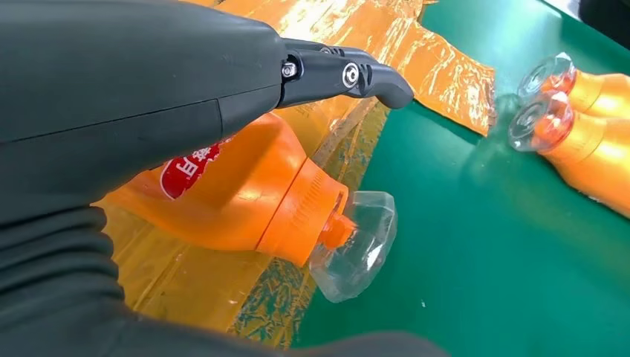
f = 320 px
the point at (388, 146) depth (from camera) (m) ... 0.26
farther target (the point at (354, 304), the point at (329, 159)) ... point at (329, 159)
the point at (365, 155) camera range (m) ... 0.25
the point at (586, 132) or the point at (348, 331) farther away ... point at (586, 132)
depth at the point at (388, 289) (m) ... 0.21
